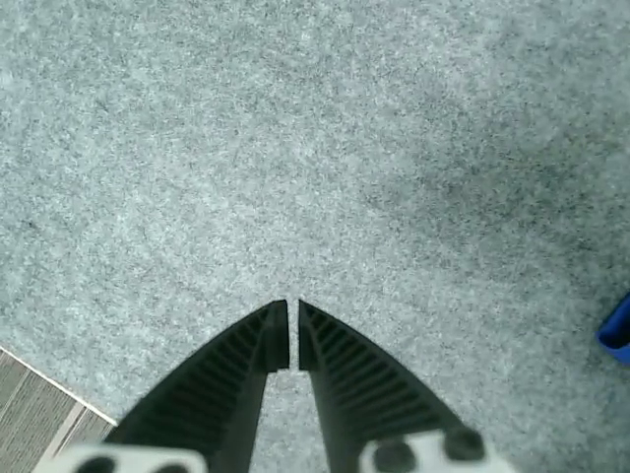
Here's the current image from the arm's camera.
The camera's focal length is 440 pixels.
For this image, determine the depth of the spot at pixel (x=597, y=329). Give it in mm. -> 236 mm
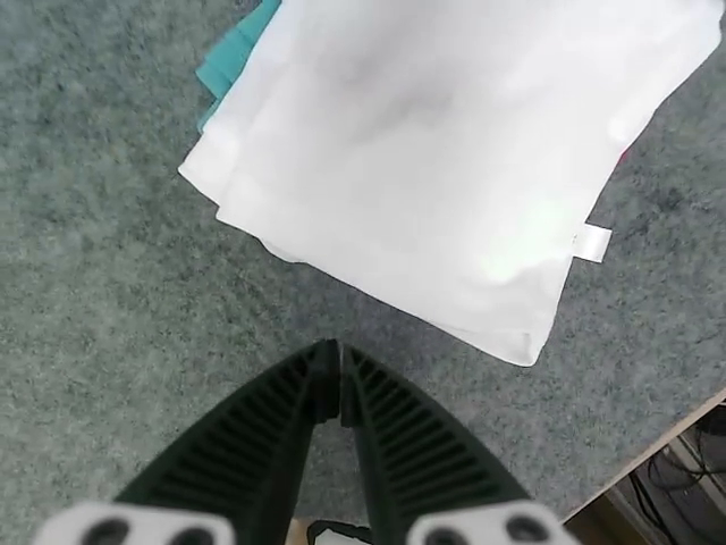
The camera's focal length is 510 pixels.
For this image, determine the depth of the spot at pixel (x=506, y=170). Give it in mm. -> 190 mm
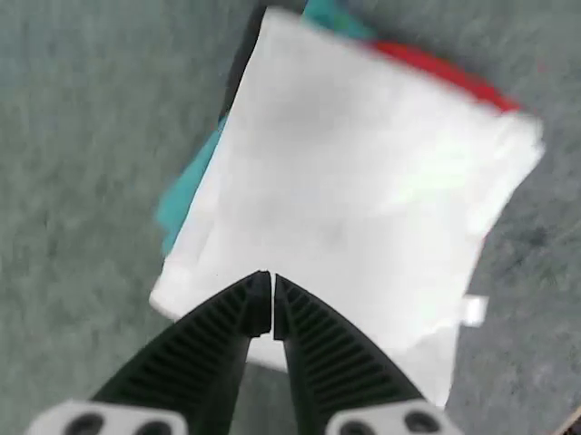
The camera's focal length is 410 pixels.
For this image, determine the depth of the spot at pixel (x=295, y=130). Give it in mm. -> 204 mm
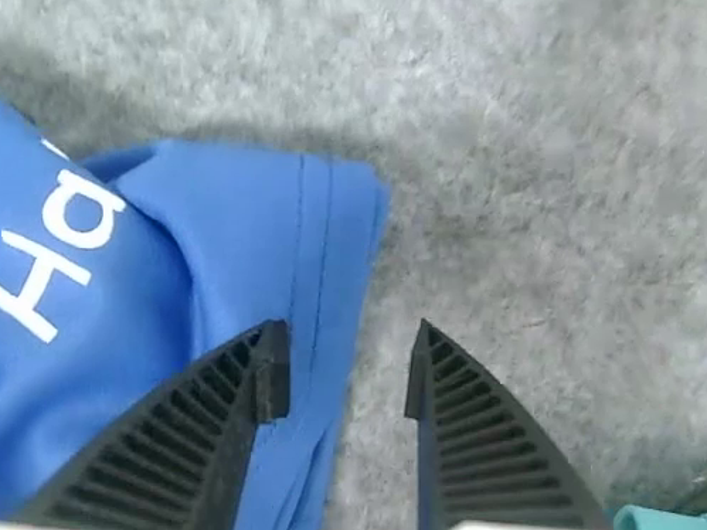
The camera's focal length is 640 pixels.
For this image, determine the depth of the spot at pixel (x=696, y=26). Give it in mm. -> 164 mm
